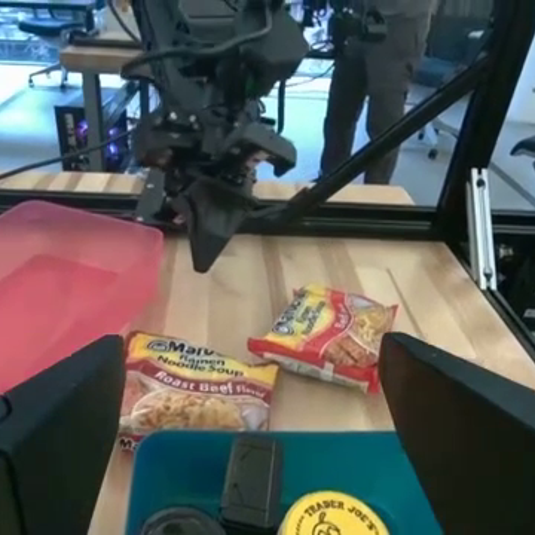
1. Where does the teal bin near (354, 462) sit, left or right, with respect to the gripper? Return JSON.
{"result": "right"}
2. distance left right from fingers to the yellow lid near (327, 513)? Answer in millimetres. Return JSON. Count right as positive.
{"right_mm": 39}
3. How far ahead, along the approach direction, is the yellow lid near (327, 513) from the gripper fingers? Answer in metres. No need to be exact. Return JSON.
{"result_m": 0.07}
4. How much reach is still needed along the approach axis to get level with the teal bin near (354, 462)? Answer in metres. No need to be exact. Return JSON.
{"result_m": 0.16}
